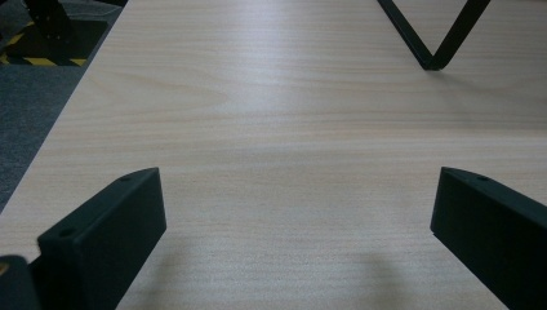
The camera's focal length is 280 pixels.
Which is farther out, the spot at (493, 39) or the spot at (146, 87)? In this photo, of the spot at (493, 39) and the spot at (146, 87), the more distant one is the spot at (493, 39).
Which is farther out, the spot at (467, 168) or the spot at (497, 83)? In this photo, of the spot at (467, 168) and the spot at (497, 83), the more distant one is the spot at (497, 83).
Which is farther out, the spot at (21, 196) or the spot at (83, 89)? In this photo, of the spot at (21, 196) and the spot at (83, 89), the more distant one is the spot at (83, 89).
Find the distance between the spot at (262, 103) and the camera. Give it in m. The spot at (262, 103) sits 0.22 m from the camera.
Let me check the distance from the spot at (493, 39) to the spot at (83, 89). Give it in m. A straight line from the spot at (493, 39) to the spot at (83, 89) would be 0.43 m long.
